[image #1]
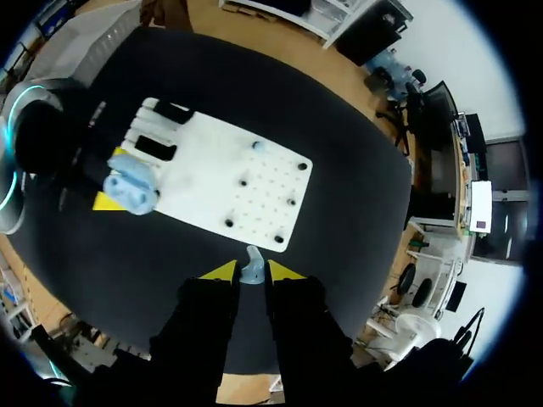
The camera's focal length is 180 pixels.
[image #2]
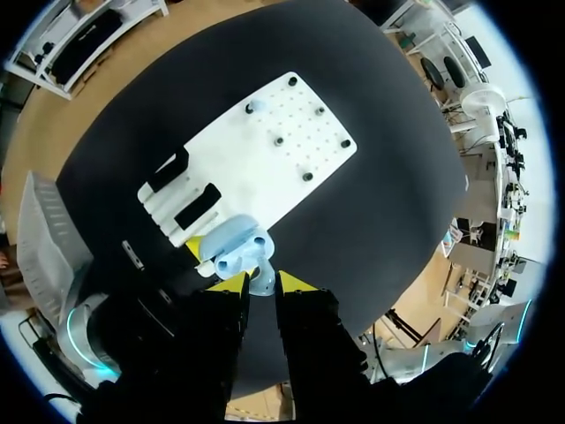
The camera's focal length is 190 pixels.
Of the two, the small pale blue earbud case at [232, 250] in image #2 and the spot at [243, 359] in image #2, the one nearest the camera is the small pale blue earbud case at [232, 250] in image #2.
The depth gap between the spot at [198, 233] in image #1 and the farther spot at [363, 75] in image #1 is one hundred eleven centimetres.
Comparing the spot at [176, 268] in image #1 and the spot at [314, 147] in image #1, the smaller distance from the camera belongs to the spot at [176, 268] in image #1.
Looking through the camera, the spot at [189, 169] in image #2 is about twenty-three centimetres away.
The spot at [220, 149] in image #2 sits twenty-three centimetres from the camera.
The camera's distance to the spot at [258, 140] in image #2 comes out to twenty-four centimetres.
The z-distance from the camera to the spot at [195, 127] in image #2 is twenty-three centimetres.
